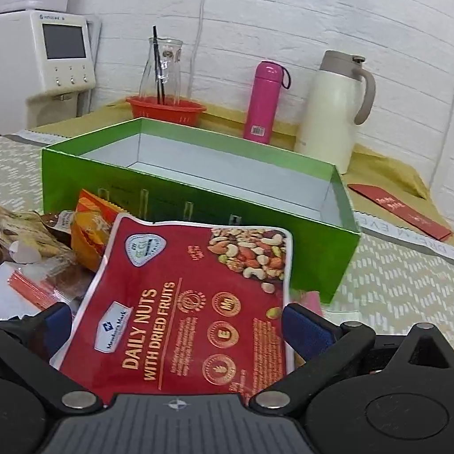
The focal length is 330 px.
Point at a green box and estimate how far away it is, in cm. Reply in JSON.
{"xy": [269, 186], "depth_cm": 42.9}
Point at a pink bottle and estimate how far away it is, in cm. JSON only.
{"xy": [271, 74], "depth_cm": 65.2}
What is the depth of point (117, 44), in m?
0.81
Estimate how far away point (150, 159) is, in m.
0.48
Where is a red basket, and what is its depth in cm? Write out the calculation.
Position in the image: (185, 113)
Endpoints: (130, 104), (199, 114)
Span in pixels = √((199 − 130)² + (114 − 104)²) = 70 px
True span ≈ 15.2 cm
Depth = focal length × true span / span in pixels = 330 × 15.2 / 70 = 71.7 cm
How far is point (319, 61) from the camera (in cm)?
65.9
